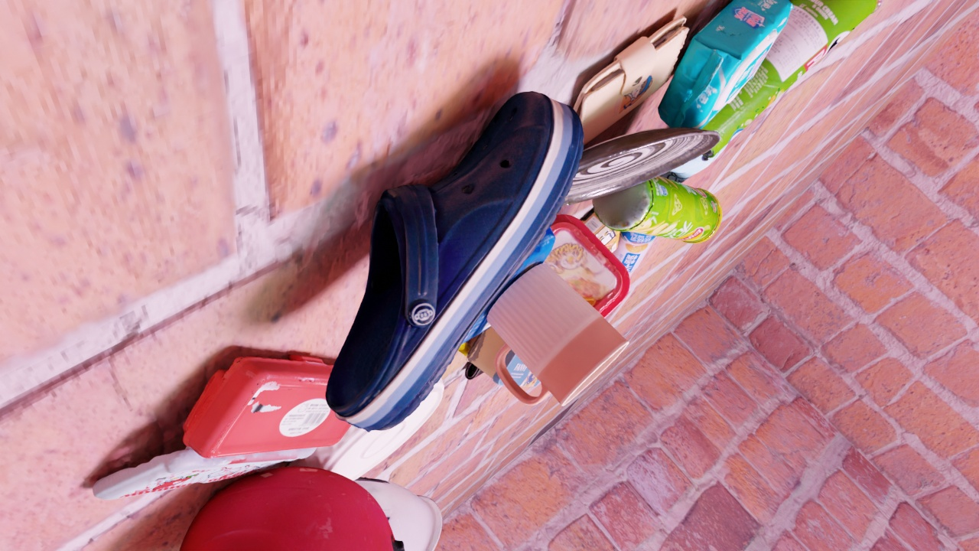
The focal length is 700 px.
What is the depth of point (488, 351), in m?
0.883
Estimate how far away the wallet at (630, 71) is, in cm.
57.4
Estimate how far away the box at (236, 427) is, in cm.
55.8
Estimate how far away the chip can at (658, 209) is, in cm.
81.6
